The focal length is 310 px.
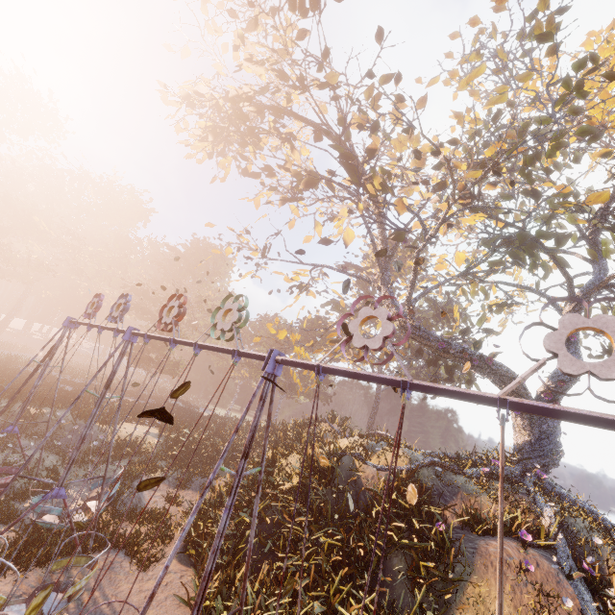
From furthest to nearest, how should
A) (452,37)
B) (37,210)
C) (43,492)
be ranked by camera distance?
1. (37,210)
2. (452,37)
3. (43,492)

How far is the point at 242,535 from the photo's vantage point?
34.0ft

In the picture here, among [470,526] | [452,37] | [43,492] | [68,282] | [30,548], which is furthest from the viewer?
[68,282]

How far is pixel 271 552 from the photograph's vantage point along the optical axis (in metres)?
10.1

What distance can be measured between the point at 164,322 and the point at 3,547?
23.1 ft

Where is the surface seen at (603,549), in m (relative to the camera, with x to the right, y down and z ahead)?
(9.68, 7.89, 10.04)

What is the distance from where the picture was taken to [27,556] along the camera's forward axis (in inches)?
294

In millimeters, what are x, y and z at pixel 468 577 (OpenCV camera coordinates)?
(4449, 7451, 8500)

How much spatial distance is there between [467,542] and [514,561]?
4.03 feet

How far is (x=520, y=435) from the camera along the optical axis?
1531cm

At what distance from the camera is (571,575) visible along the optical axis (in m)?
8.68

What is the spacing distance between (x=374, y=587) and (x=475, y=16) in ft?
60.4

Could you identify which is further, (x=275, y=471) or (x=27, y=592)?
(x=275, y=471)

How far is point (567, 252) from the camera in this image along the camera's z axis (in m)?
19.9

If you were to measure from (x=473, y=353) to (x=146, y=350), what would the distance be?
3349cm

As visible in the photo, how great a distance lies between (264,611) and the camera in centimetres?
753

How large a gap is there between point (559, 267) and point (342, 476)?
16161 millimetres

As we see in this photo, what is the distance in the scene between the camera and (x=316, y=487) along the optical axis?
1108 cm

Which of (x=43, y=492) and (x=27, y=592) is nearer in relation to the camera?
(x=27, y=592)

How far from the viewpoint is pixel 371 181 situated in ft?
40.1

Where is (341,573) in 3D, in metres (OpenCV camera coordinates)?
(0.89, 6.96, 8.05)

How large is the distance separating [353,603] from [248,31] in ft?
68.4
